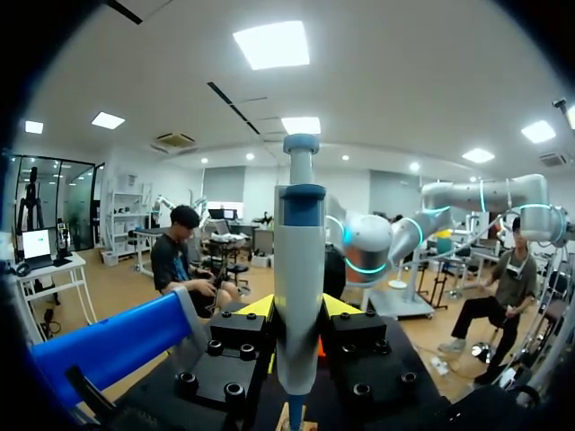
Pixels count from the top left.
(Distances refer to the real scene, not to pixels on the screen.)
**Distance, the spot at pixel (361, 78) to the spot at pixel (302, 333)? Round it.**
approx 7 feet

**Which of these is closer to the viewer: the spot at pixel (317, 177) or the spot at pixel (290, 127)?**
The closer one is the spot at pixel (290, 127).

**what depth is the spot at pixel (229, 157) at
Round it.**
Roughly 15 feet from the viewpoint.

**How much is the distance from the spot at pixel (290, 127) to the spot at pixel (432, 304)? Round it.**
Best guess: 12 feet.

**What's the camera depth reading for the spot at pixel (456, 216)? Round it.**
Maybe 15 feet.

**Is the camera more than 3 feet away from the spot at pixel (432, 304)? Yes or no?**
Yes

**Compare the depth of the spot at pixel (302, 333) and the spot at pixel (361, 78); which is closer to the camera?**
The spot at pixel (302, 333), it seems.

